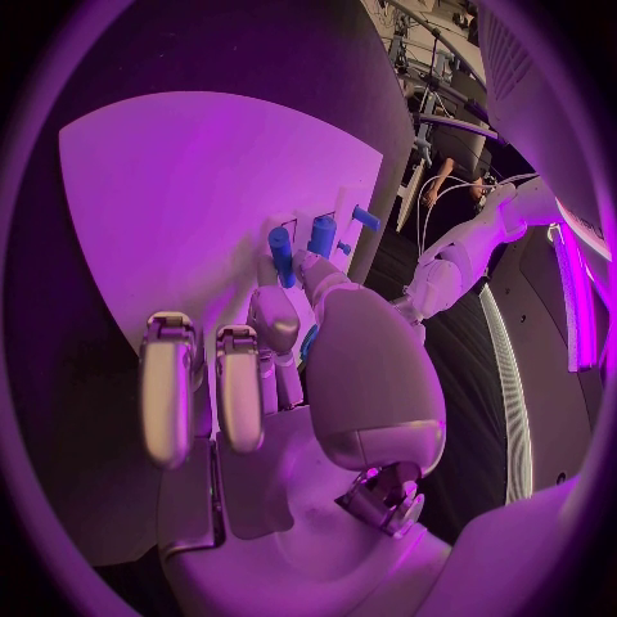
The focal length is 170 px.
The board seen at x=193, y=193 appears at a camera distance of 7.0cm.
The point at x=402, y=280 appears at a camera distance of 156.1cm.
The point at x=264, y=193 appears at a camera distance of 10.6cm.
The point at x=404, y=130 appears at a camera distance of 30.2cm.
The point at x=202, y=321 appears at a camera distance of 11.2cm.
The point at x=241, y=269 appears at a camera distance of 12.2cm.
